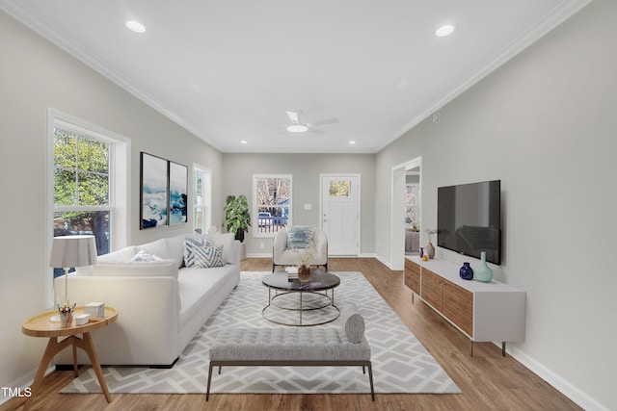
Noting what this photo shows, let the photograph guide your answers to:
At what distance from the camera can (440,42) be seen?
2.75 metres

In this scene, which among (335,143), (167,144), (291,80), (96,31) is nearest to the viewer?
(96,31)

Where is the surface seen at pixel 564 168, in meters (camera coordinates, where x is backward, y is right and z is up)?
(-2.31, 1.88, 0.27)

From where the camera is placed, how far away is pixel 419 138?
5148 millimetres

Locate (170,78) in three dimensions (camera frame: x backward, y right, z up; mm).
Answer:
(-3549, -1563, 1438)

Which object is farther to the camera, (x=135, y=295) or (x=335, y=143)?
(x=335, y=143)

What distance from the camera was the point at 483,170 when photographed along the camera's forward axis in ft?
10.9

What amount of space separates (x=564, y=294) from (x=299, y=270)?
2489 mm

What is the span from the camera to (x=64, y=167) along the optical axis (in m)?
2.93

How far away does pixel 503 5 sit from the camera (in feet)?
7.30

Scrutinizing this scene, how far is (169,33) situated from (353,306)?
2666 mm

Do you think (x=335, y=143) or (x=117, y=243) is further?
(x=335, y=143)

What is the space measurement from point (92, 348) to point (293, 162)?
626cm

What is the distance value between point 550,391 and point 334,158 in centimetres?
639

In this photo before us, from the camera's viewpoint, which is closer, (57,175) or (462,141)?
(57,175)

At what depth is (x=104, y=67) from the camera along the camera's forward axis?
3.19 m

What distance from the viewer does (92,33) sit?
263 cm

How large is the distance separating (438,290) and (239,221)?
5027 millimetres

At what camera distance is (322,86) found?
12.3 ft

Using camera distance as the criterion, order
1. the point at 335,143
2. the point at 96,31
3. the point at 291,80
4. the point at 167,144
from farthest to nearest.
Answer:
1. the point at 335,143
2. the point at 167,144
3. the point at 291,80
4. the point at 96,31

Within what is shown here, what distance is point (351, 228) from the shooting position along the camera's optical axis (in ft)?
26.5

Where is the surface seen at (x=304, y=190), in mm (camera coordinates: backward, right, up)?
(-8008, -111, 393)

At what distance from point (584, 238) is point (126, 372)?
3525 mm
